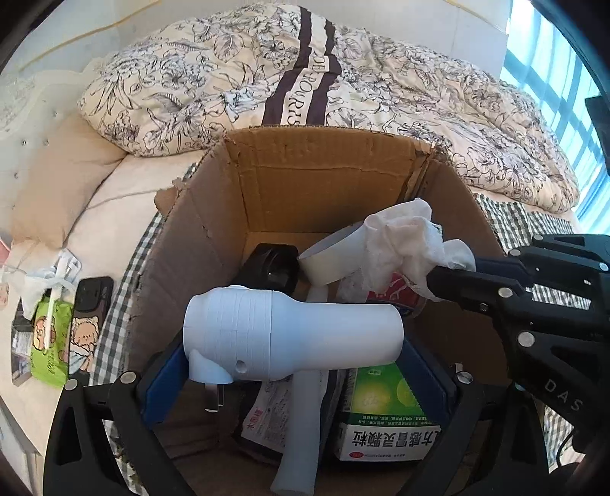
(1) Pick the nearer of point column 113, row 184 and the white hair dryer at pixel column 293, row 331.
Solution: the white hair dryer at pixel column 293, row 331
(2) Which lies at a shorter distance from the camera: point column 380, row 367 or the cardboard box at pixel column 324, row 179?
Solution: point column 380, row 367
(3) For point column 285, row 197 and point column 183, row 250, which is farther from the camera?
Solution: point column 285, row 197
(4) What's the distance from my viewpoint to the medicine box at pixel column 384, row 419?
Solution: about 11.9cm
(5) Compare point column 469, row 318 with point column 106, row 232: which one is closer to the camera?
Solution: point column 469, row 318
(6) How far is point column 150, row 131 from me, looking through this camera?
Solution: about 40.3cm
